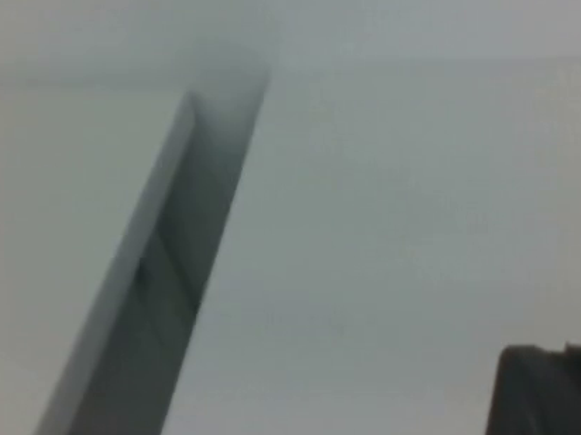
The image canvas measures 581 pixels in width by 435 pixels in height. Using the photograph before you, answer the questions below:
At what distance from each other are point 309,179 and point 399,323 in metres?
0.121

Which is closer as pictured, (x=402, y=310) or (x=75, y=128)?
(x=402, y=310)

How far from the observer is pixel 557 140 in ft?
1.649

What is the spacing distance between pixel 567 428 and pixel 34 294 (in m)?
0.423

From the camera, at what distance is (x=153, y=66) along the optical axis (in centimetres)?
64.8

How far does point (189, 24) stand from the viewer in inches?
24.42

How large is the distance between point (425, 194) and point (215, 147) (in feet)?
0.814

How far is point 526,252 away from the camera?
17.83 inches

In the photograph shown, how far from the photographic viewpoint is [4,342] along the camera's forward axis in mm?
458

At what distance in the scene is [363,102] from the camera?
0.559m

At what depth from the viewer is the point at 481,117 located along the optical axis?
527 millimetres

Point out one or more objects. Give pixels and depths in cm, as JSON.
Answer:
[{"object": "long grey bar", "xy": [112, 297], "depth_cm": 49.4}]

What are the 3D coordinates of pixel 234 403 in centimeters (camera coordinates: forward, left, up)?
(42.4, 2.8, -9.2)

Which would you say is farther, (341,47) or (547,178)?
(341,47)

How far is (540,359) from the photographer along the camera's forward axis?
0.363 feet

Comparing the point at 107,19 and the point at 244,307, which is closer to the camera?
the point at 244,307

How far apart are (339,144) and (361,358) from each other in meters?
0.158

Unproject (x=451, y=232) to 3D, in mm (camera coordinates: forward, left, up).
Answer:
(471, -87, -8)
